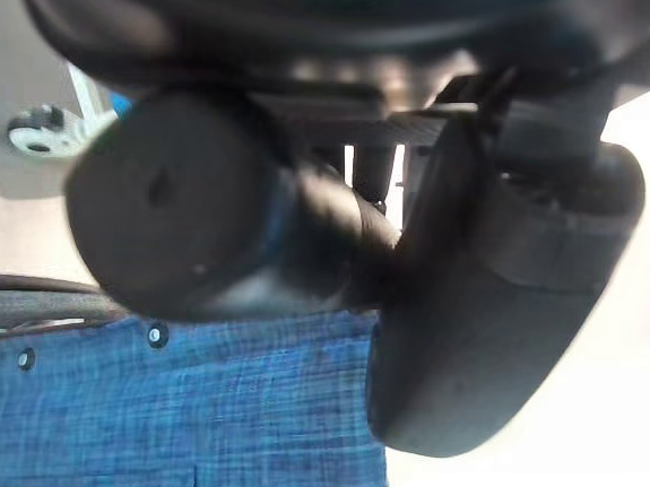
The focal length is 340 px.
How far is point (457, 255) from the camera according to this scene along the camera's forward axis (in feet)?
0.20

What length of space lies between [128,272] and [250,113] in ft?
0.09

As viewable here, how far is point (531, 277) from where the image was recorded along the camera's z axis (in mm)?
55

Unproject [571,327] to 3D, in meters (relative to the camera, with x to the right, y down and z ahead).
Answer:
(0.046, 0.016, 0.060)

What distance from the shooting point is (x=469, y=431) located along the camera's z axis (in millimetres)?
84

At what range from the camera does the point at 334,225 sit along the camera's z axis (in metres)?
0.07

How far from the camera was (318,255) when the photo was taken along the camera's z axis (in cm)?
6.6

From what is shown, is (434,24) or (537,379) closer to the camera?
(434,24)

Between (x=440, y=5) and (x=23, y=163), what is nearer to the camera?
(x=440, y=5)

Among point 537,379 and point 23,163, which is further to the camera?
point 23,163

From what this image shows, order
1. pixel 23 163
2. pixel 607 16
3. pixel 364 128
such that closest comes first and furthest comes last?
pixel 607 16 → pixel 364 128 → pixel 23 163

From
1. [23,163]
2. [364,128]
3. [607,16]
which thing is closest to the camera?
[607,16]

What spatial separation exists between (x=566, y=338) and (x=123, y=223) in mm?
78

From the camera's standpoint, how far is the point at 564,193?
0.171 ft

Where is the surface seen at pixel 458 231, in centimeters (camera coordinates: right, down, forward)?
(2.4, -0.2, 5.9)

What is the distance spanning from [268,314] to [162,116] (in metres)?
0.04

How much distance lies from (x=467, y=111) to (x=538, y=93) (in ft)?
0.06

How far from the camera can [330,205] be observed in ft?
0.22

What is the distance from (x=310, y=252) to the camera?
2.47 inches

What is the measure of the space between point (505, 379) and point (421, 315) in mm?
23

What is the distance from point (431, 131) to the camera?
103 millimetres

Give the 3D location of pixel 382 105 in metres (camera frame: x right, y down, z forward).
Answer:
(0.010, -0.024, 0.062)

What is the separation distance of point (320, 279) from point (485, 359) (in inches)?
1.51
